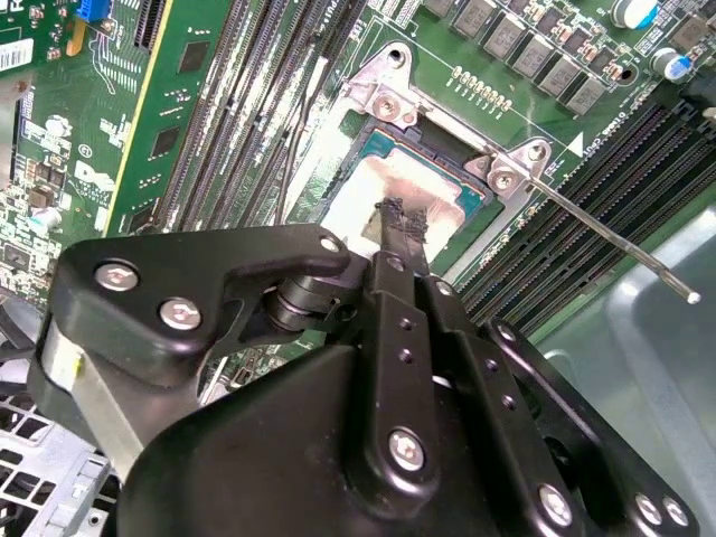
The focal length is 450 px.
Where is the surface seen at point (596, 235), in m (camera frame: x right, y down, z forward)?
(0.087, -0.011, 0.160)

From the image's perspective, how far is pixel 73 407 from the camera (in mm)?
76

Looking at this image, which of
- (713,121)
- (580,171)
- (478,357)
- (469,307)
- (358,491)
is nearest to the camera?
(358,491)

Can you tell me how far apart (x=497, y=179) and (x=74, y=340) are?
128 millimetres

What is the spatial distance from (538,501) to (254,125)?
0.134 meters

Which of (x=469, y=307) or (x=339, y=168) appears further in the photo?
(x=469, y=307)

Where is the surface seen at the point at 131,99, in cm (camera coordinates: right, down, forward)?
(-7.8, -5.8, 15.2)

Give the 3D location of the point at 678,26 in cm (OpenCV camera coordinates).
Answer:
(9.1, -6.8, 12.4)

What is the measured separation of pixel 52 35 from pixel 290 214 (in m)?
0.089

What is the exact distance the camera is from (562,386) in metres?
0.106

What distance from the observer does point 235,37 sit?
0.134 m

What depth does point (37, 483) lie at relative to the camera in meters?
0.224

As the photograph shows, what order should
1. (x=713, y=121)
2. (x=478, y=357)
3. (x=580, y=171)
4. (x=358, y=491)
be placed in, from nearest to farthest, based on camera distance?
(x=358, y=491)
(x=478, y=357)
(x=713, y=121)
(x=580, y=171)

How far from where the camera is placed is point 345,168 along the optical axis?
0.512 feet

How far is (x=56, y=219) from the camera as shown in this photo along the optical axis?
18.5 centimetres

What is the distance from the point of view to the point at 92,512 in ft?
0.743

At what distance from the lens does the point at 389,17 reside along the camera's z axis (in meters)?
0.129

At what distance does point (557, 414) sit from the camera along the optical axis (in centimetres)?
10.1

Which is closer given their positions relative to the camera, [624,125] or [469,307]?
[624,125]

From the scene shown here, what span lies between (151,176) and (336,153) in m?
0.063

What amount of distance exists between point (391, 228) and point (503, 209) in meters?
0.046

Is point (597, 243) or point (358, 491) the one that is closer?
point (358, 491)

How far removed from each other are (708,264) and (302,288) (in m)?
0.139
